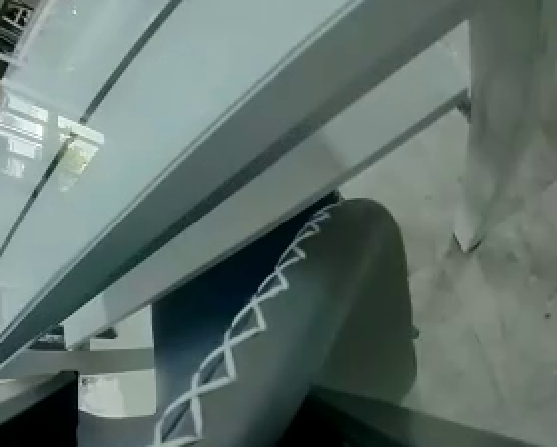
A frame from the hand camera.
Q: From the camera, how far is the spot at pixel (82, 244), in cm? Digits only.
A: 7.8
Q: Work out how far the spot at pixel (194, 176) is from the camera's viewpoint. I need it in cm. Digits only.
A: 7.1
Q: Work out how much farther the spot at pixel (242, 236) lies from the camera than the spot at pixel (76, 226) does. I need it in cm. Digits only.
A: 21.7
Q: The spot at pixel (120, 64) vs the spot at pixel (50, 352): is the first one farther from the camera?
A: Nope.
